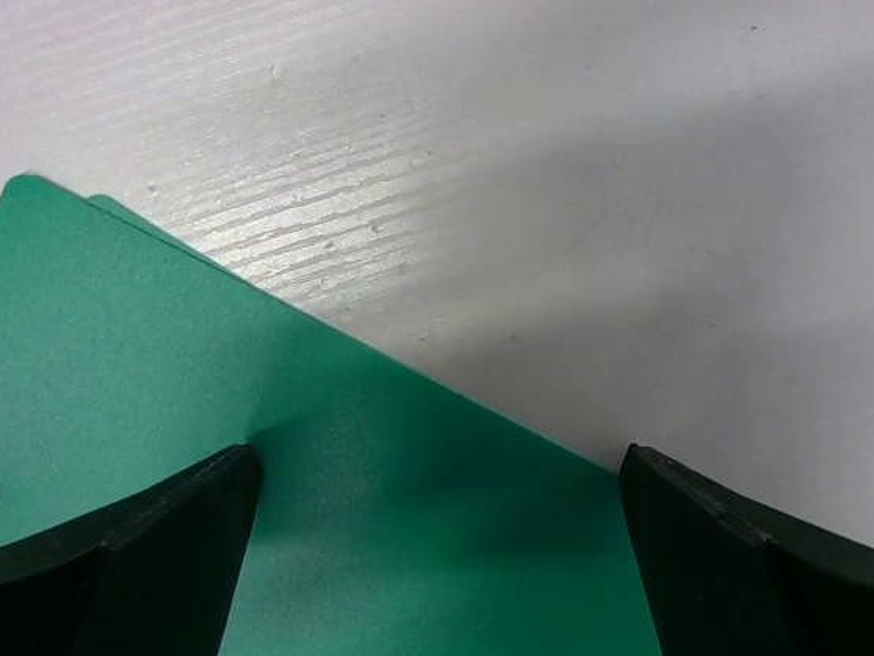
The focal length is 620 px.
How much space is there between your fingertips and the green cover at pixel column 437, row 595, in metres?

Distance is 0.034 metres.

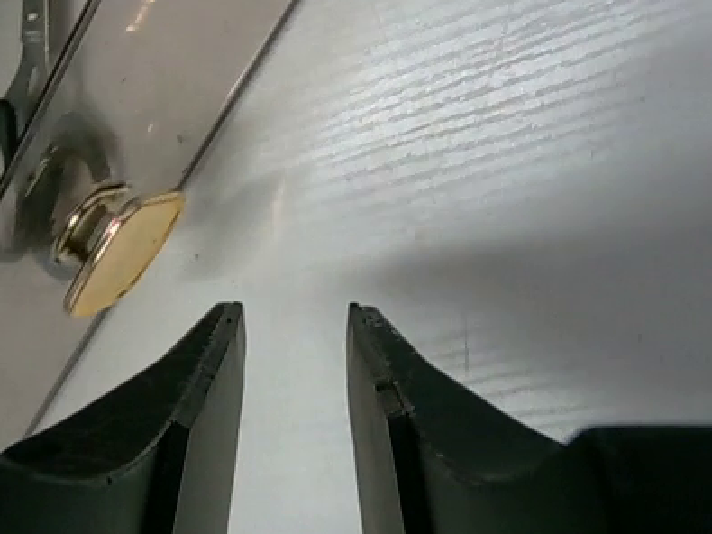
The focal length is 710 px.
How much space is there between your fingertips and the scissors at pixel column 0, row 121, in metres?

Distance is 0.133 metres.

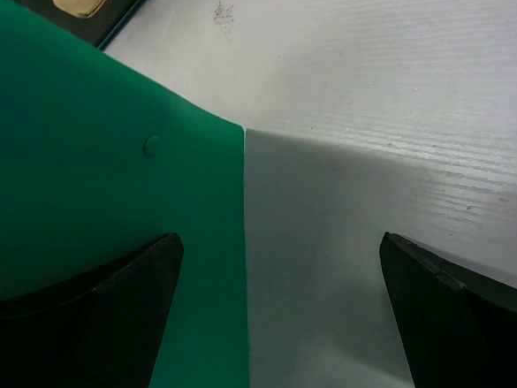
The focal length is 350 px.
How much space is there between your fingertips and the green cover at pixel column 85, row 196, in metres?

Distance is 0.077 metres.

